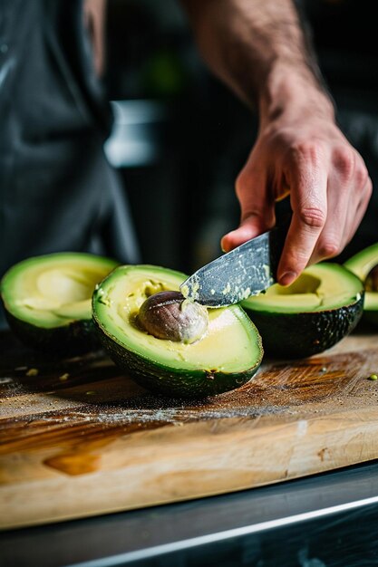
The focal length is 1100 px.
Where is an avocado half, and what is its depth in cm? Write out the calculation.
Location: (167, 356)
Edge pixels: (92, 300), (250, 378)
Span in pixels = √((250 − 92)² + (378 − 300)²) = 176 px
Physical span ≈ 9.9 cm
Distance = focal length × physical span ÷ span in pixels = 1100 × 9.9 ÷ 176 = 61.9 cm
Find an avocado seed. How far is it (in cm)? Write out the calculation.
Location: (173, 317)
Edge pixels: (140, 309), (207, 326)
Span in pixels = √((207 − 140)² + (326 − 309)²) = 69 px
Physical span ≈ 3.9 cm
Distance = focal length × physical span ÷ span in pixels = 1100 × 3.9 ÷ 69 = 62.2 cm
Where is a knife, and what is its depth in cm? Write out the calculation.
Location: (237, 272)
Edge pixels: (189, 299), (286, 231)
Span in pixels = √((286 − 189)² + (299 − 231)²) = 118 px
Physical span ≈ 7.1 cm
Distance = focal length × physical span ÷ span in pixels = 1100 × 7.1 ÷ 118 = 66.2 cm
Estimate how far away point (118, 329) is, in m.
0.622
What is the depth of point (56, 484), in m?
0.543
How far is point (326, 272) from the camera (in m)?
0.733
